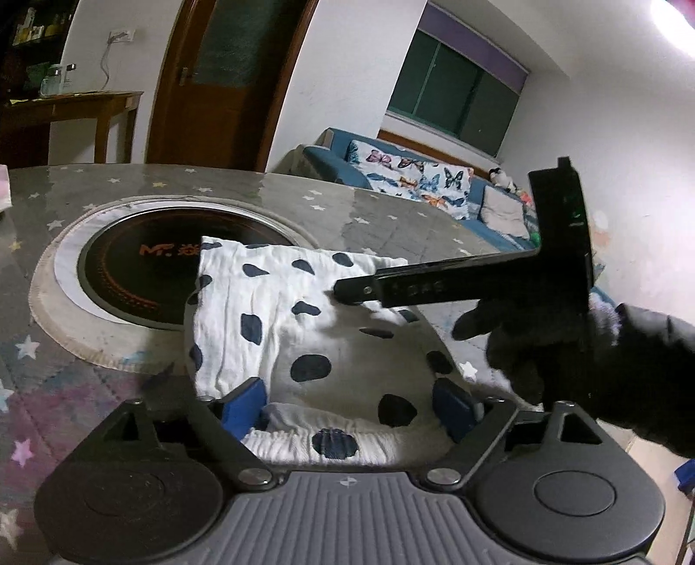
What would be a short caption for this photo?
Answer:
Grippers handling spotted fabric
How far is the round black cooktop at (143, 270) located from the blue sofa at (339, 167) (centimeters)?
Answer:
148 cm
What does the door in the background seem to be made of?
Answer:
It seems to be made mainly of brown wood.
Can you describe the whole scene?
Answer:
A black gripper in the foreground is at a white cloth with dark spots, on a grey surface patterned with stars, while another black device reaches in from the right. A round black panel with a pale rim sits behind the cloth. In the background are a blue sofa with butterfly-print cushions, a brown door, a window and a wooden table.
